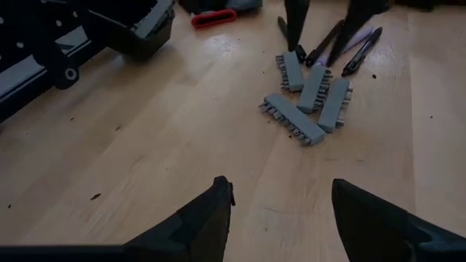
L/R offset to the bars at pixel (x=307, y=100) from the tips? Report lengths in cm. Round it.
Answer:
right: 5
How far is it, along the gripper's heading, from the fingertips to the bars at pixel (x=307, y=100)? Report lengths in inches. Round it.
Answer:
8
